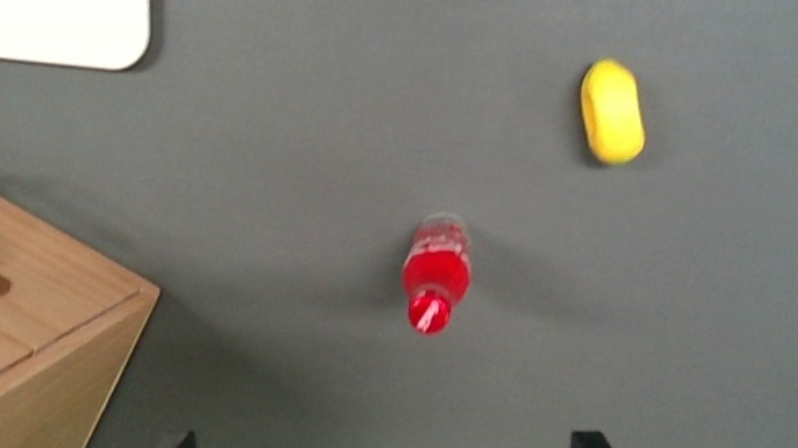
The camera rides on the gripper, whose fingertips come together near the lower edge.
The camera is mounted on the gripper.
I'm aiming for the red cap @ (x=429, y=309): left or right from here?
right

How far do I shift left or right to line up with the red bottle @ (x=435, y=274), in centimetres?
For the red bottle @ (x=435, y=274): 2.2 cm to the right.

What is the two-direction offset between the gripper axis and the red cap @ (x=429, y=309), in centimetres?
Aligning the claw with the red cap @ (x=429, y=309) in the end effector's frame takes 1.6 cm to the right and 3.2 cm down.

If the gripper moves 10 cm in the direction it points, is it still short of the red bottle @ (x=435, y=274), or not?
yes

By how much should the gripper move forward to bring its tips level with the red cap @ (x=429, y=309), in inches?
9.9 in more.

